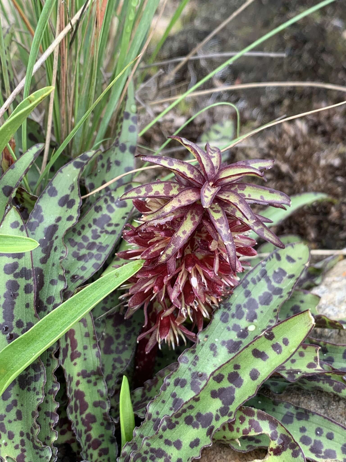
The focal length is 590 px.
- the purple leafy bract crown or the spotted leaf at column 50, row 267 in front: The purple leafy bract crown
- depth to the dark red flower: 24.8cm
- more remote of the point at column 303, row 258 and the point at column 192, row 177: The point at column 303, row 258
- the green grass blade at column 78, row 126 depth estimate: 25.6cm
